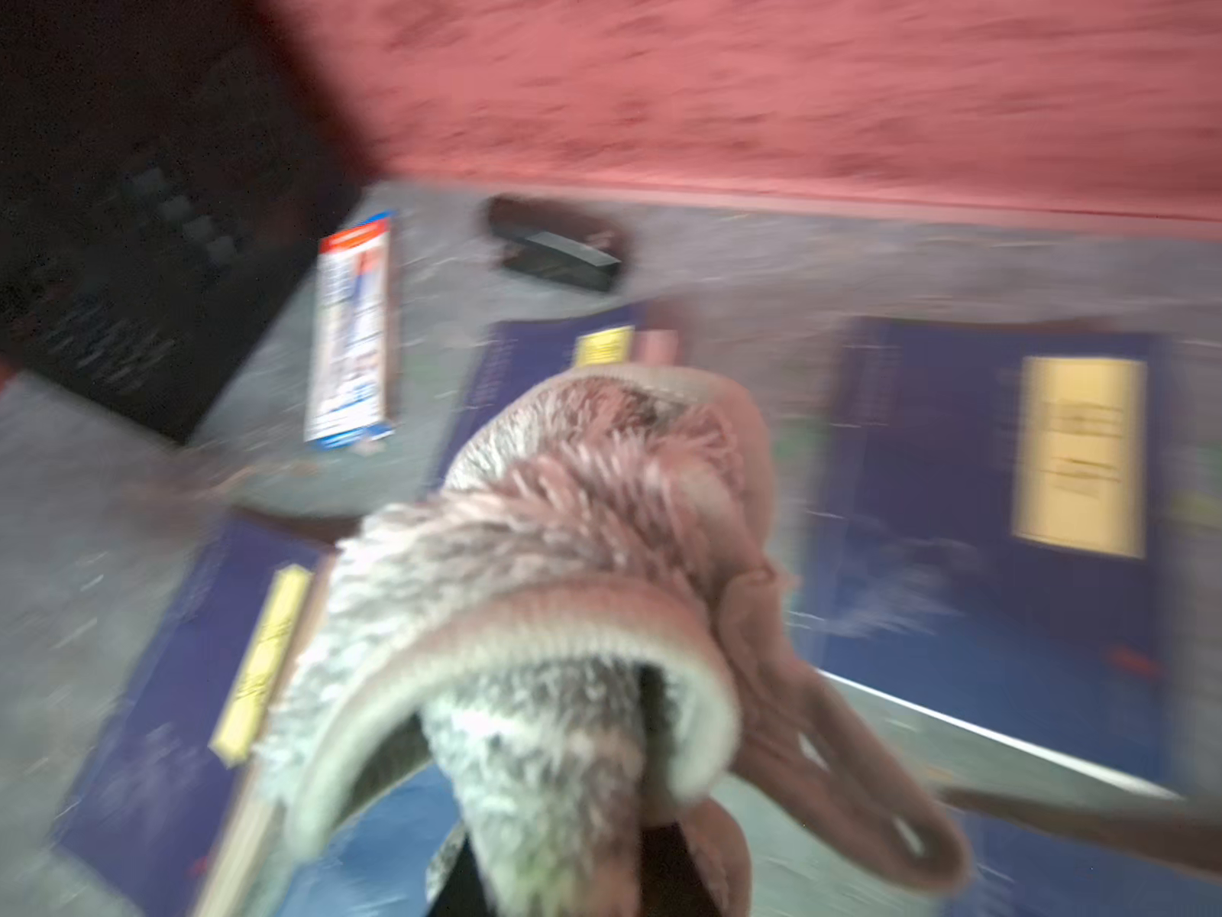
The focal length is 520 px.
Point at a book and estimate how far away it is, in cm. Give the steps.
Location: (985, 587)
Endpoints: (979, 732), (1001, 326)
Apparent span = sqrt((1001 - 979)**2 + (732 - 326)**2) = 407 px
Physical span ~ 18.8 cm
Distance = focal length * physical span / apparent span = 520 * 18.8 / 407 = 24.0 cm
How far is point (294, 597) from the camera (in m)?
0.310
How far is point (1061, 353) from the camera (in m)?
0.254
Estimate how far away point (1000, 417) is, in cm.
25.3
